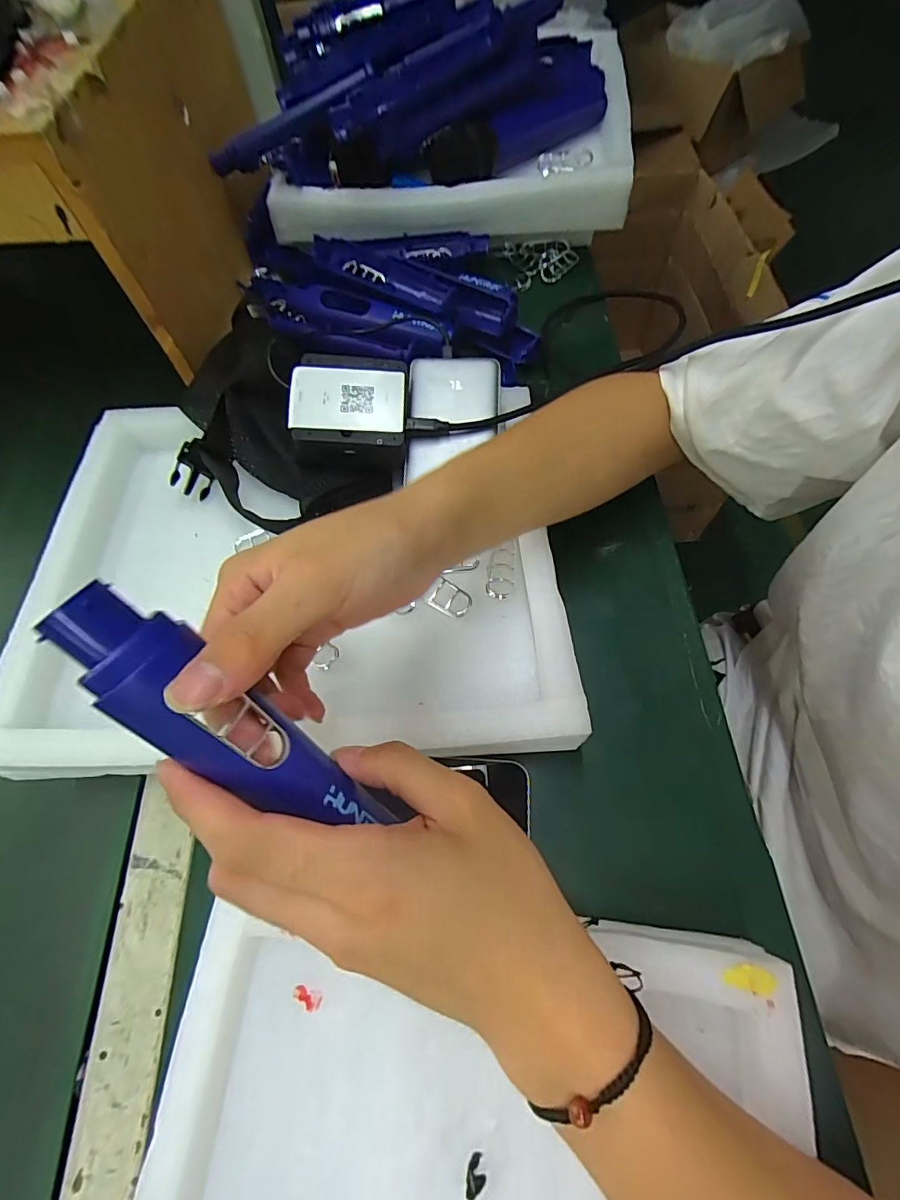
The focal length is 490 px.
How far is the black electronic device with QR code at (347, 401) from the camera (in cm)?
35.4
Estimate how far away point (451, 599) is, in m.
0.34
